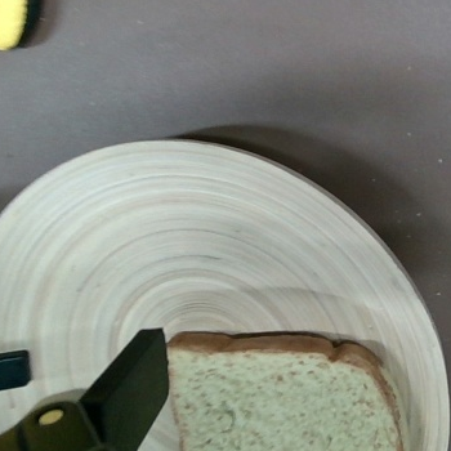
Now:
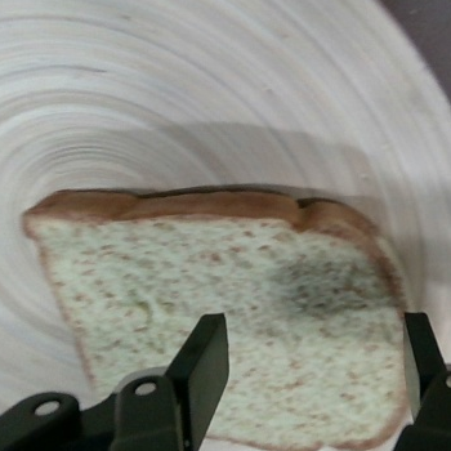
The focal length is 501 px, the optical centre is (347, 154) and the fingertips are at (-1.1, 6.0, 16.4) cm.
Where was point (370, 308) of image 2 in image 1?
[376, 416]
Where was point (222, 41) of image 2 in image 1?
[289, 246]
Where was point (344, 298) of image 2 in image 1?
[359, 408]
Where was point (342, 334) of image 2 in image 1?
[358, 435]
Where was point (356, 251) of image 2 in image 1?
[366, 376]
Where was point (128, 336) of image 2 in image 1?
[217, 436]
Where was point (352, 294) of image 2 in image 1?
[364, 405]
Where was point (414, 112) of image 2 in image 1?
[395, 290]
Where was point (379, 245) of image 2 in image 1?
[381, 372]
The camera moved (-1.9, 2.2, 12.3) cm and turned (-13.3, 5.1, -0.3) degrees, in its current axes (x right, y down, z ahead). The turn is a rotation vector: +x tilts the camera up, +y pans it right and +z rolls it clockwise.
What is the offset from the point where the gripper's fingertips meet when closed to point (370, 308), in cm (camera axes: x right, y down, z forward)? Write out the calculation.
In image 1: (376, 416)
Lens distortion: small
Without the rotation = (376, 416) rotated by (13.3, -5.1, 0.3) degrees = (330, 282)
Parallax in x = 330 - 370 = -40 px
Pixels from centre = 330 - 347 = -17 px
Depth = (focal length * move right - pixels from centre * move ahead) / parallax = (501 * (-1.9) - (-17) * 12.3) / (-40) = (-951.9 - (-209.1)) / (-40) = -742.8 / (-40) = 18.6 cm
Right of the camera = (x - centre x) * depth / focal length = (370 - 347) * 18.6 / 501 = 0.9 cm
Down from the camera = (y - centre y) * depth / focal length = (308 - 154) * 18.6 / 501 = 5.7 cm
From the fingertips = (right, down, depth) - fingertips = (0.9, 5.7, 18.6) - (-1.1, 6.0, 16.4) = (2.0, -0.3, 2.2) cm
Between the fingers? no
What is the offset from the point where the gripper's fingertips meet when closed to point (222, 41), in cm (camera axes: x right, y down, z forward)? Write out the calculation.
In image 1: (289, 246)
Lens distortion: small
Without the rotation = (289, 246) rotated by (13.3, -5.1, 0.3) degrees = (244, 129)
Parallax in y = 129 - 41 = 88 px
Pixels from centre = 129 - 154 = -25 px
Depth = (focal length * move down - pixels from centre * move ahead) / parallax = (501 * 2.2 - (-25) * 12.3) / 88 = (1102.2 - (-307.5)) / 88 = 1409.7 / 88 = 16.0 cm
Right of the camera = (x - centre x) * depth / focal length = (222 - 347) * 16.0 / 501 = -4.0 cm
Down from the camera = (y - centre y) * depth / focal length = (41 - 154) * 16.0 / 501 = -3.6 cm
From the fingertips = (right, down, depth) - fingertips = (-4.0, -3.6, 16.0) - (-1.1, 6.0, 16.4) = (-2.9, -9.6, -0.4) cm
Between the fingers? no
